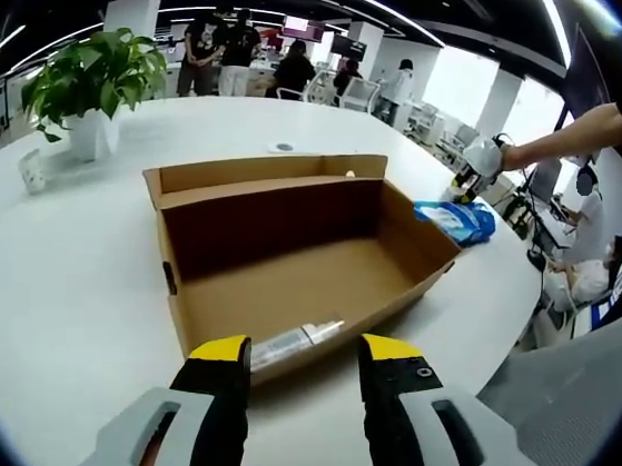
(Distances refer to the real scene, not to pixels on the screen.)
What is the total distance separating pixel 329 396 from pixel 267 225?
7.52 inches

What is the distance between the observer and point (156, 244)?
0.251 m

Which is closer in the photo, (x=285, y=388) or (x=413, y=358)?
(x=413, y=358)

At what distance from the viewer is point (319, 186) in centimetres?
26.5

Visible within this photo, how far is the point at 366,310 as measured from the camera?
10.02 inches

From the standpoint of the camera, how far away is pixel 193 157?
0.420m

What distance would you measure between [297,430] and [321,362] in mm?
74

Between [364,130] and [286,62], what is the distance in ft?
6.814

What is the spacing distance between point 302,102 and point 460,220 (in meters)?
0.886

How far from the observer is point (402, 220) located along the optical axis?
0.999 feet

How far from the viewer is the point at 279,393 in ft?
0.564

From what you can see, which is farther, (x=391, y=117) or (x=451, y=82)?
(x=451, y=82)

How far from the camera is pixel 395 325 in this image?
251 millimetres

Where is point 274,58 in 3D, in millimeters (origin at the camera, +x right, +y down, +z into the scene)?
(-772, -3765, 4009)

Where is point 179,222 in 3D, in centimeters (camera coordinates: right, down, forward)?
(-12.2, -1.0, 19.5)

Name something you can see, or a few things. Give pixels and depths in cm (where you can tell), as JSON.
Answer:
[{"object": "small cup", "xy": [30, 171]}, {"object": "pale tube", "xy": [293, 340], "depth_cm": 18.5}, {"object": "plant", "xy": [92, 81]}, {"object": "wipes pack", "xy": [452, 220], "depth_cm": 38.8}]

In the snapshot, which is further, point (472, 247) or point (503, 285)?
point (472, 247)

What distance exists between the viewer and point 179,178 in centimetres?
30.0
